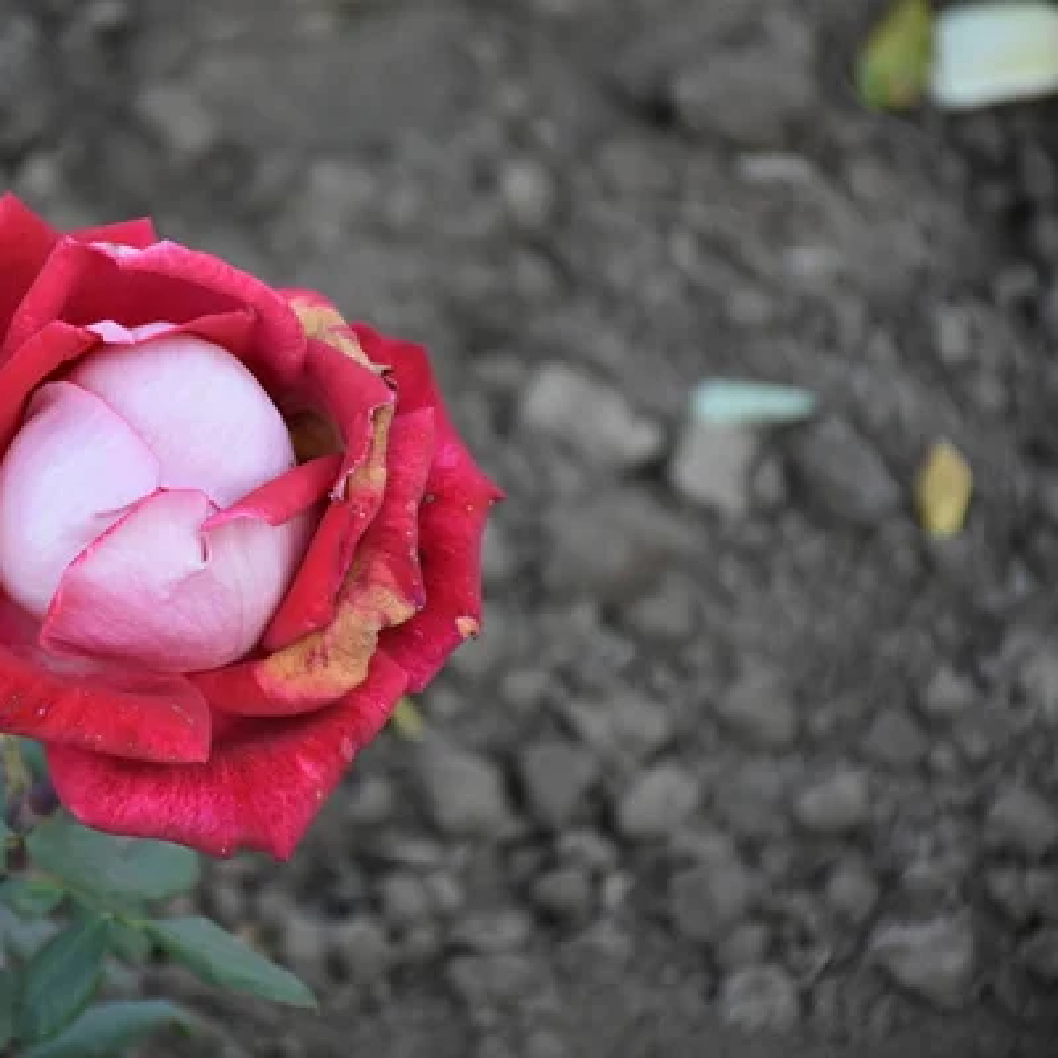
(1) please estimate depth for the rose center
[A] 340 mm
[B] 1548 mm
[C] 725 mm
Solution: A
(2) Estimate how far from the lens the curled petal at (234, 776) is.
[A] 1062 mm
[B] 352 mm
[C] 1844 mm
[D] 611 mm
Solution: B
(3) what depth is the rose at (144, 522) at
[A] 658 mm
[B] 2469 mm
[C] 340 mm
[D] 1275 mm
Solution: C
(4) The pink inner petal at (175, 585) — depth?
[A] 156 mm
[B] 342 mm
Solution: B
(5) How far away does the point at (392, 432) sit from the point where this was shot?
[A] 178 mm
[B] 363 mm
Solution: B
(6) Report the depth value at the point at (316, 551).
[A] 502 mm
[B] 726 mm
[C] 1049 mm
[D] 347 mm
Solution: D
(7) Quick one: depth of the point at (186, 302)?
[A] 979 mm
[B] 1596 mm
[C] 601 mm
[D] 368 mm
Solution: D
